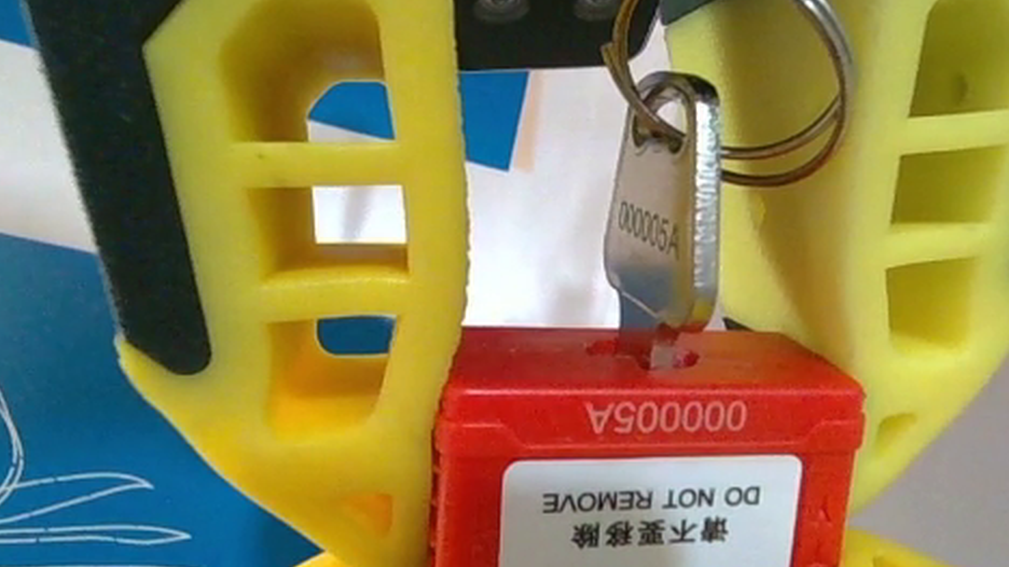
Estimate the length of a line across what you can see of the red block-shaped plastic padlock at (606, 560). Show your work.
Actual size ≈ 3.6 cm
Opposite edges: (432, 558), (835, 563)
Apparent size = sqrt((835 - 432)^2 + (563 - 558)^2) = 403 px
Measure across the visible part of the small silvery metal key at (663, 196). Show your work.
Actual size ≈ 2.6 cm
Opposite edges: (657, 367), (668, 72)
Apparent size = sqrt((668 - 657)^2 + (367 - 72)^2) = 295 px
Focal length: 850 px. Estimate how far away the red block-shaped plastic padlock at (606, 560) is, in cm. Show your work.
Depth = focal length * actual size / apparent size = 850 * 3.6 / 403 = 7.6 cm
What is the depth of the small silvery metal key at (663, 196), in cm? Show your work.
Depth = focal length * actual size / apparent size = 850 * 2.6 / 295 = 7.5 cm
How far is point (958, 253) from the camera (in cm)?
7.6
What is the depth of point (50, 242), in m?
0.536
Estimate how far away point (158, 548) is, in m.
0.518
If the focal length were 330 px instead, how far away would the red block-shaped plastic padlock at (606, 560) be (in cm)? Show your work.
Depth = focal length * actual size / apparent size = 330 * 3.6 / 403 = 2.9 cm
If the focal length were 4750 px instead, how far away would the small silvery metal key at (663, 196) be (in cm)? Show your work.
Depth = focal length * actual size / apparent size = 4750 * 2.6 / 295 = 41.9 cm
